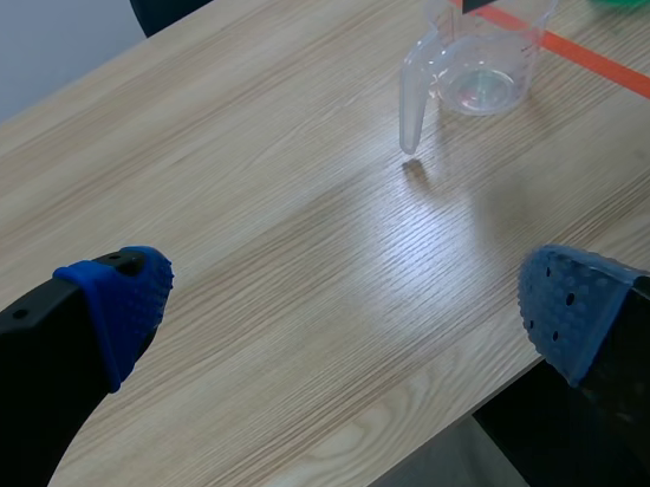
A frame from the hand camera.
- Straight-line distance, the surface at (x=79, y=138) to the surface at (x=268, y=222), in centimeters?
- It's about 28.2 centimeters.
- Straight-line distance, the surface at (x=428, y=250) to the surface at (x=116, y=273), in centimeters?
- It's about 27.8 centimeters.
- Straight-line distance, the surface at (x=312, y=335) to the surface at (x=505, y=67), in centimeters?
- It's about 24.6 centimeters.
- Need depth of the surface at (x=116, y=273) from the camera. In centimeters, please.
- Approximately 9.1 centimeters.
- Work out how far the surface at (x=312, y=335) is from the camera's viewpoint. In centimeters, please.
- Depth: 32.6 centimeters.
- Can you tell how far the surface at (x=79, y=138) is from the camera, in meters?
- The surface at (x=79, y=138) sits about 0.515 meters away.
